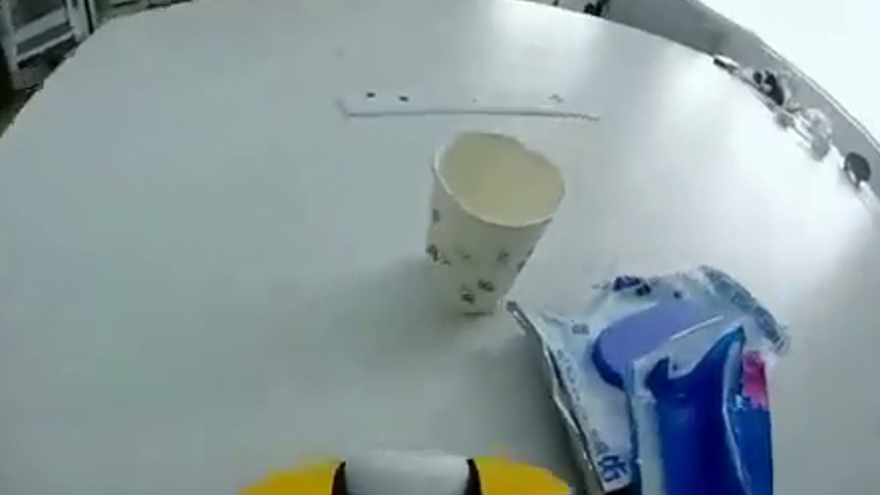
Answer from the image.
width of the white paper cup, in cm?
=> 5.5 cm
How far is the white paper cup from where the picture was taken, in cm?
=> 22.3 cm
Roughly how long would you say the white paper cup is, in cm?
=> 9.1 cm
